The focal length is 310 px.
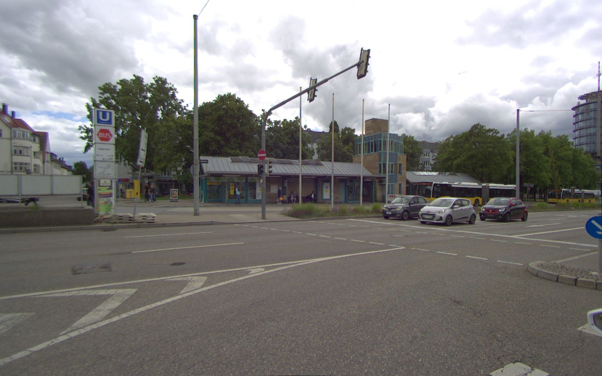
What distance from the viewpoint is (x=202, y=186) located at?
94.6 feet

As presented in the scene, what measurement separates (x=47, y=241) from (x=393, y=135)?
38.3 m

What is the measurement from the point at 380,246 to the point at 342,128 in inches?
2380

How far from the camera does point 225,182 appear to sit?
98.1 ft

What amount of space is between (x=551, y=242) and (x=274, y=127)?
1925 inches

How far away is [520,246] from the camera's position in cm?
887

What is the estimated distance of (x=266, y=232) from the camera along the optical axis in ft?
35.4

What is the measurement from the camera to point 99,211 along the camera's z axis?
1370 centimetres

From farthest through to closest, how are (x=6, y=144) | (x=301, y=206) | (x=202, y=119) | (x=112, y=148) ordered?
1. (x=6, y=144)
2. (x=202, y=119)
3. (x=301, y=206)
4. (x=112, y=148)

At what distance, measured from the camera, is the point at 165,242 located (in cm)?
845

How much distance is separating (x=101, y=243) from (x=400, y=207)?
16.0m

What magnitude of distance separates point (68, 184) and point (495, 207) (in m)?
23.4

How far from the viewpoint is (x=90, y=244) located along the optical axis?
797cm

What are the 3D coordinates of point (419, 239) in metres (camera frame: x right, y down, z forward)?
(3.66, 1.49, 9.73)

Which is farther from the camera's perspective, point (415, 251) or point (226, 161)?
point (226, 161)

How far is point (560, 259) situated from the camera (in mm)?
6327

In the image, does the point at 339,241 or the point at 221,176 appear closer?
the point at 339,241

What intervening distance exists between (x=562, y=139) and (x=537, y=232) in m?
79.4

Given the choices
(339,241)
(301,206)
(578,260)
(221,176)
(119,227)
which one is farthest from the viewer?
(221,176)

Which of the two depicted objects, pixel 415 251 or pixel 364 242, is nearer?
pixel 415 251

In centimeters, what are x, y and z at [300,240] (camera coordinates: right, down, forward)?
(-8, 143, 912)

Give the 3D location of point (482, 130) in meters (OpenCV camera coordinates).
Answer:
(30.10, -9.70, 51.79)

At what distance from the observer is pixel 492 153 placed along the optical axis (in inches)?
2004
